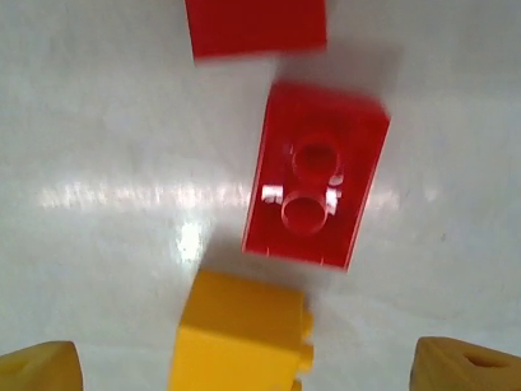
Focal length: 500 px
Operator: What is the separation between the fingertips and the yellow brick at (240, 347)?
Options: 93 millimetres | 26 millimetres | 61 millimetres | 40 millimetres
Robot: 61 millimetres
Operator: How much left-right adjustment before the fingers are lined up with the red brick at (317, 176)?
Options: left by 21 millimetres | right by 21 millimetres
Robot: right by 21 millimetres
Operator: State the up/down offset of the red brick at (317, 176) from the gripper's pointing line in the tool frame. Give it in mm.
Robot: up by 13 millimetres
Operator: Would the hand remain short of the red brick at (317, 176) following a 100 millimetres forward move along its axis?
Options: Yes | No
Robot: No
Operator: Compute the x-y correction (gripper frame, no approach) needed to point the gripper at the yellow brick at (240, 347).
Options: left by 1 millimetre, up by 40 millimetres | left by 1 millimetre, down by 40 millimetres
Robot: left by 1 millimetre, down by 40 millimetres
